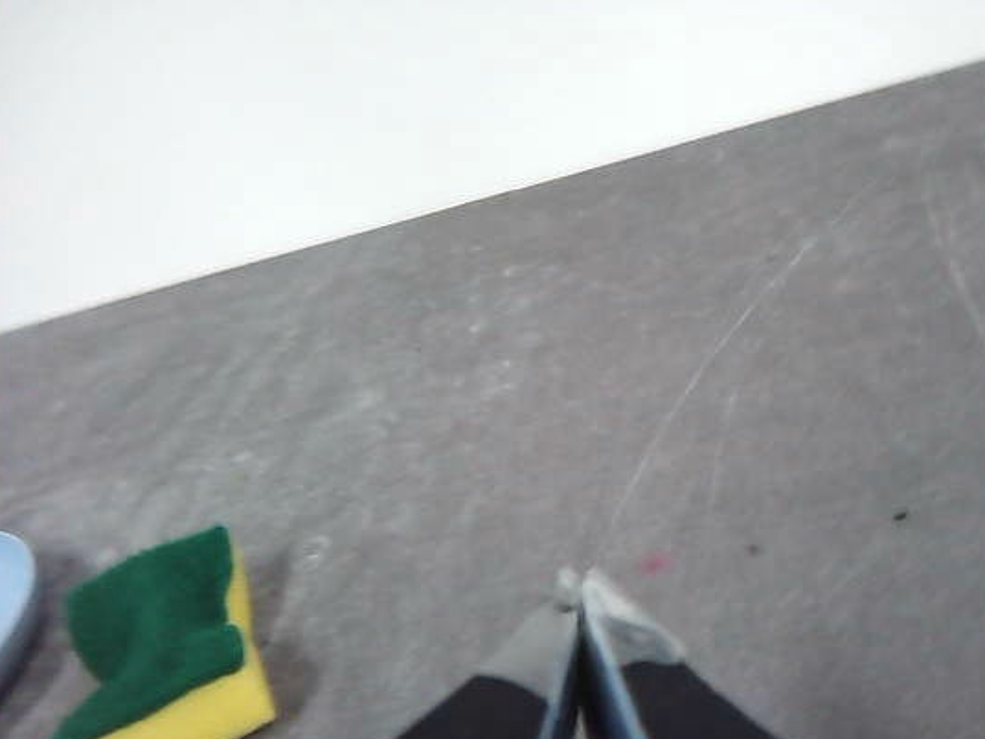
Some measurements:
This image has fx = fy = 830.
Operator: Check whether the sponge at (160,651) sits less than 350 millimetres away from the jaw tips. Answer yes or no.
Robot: yes
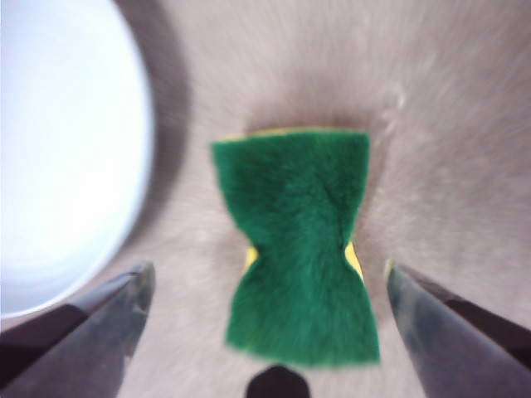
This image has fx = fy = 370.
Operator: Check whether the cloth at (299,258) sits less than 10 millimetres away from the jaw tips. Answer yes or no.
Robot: no
